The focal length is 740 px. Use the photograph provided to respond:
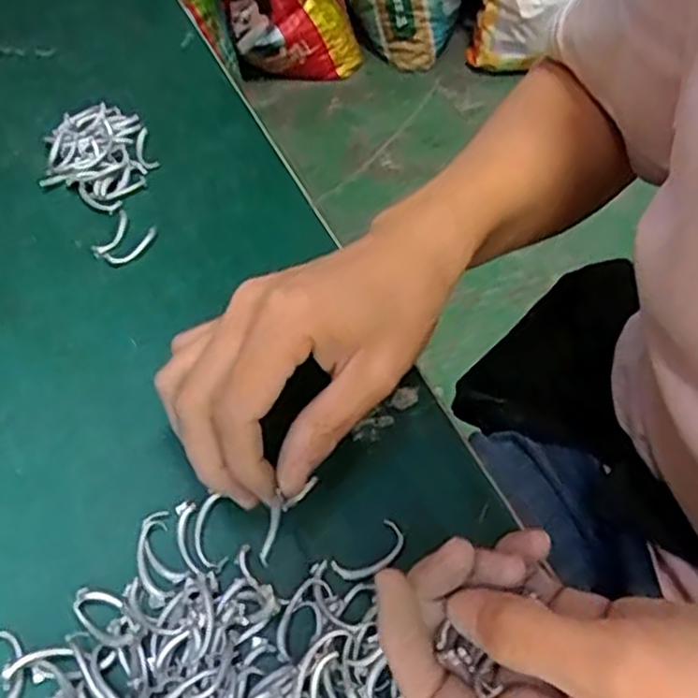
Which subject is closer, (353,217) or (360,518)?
(360,518)

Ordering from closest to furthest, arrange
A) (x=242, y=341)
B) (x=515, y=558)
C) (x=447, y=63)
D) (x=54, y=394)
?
(x=515, y=558)
(x=242, y=341)
(x=54, y=394)
(x=447, y=63)

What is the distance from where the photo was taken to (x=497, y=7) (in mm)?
1582

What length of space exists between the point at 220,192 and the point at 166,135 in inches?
2.05

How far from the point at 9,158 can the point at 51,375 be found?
16.9 cm

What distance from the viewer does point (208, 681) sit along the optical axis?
25.2cm

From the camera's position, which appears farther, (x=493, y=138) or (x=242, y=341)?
(x=493, y=138)

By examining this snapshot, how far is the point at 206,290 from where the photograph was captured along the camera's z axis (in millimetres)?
364

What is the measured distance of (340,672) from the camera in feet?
0.836

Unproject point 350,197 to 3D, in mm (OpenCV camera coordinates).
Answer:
(3, -298, 1456)

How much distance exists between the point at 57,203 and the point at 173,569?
0.219 meters

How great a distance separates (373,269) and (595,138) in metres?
0.172

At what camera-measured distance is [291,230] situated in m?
0.385

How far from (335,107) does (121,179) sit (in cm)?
129.1

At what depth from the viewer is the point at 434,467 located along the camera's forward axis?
300 millimetres

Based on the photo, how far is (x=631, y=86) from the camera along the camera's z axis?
0.328 m

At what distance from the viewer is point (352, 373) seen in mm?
266

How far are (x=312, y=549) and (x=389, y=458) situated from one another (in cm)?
4.9

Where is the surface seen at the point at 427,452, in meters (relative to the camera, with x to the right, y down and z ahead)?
(0.032, 0.042, 0.303)

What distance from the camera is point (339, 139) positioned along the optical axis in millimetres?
1538

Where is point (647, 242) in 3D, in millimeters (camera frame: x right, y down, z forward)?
(119, -42, 295)

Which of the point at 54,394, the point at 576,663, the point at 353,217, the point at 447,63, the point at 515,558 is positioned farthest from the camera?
the point at 447,63

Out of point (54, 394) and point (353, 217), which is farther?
point (353, 217)
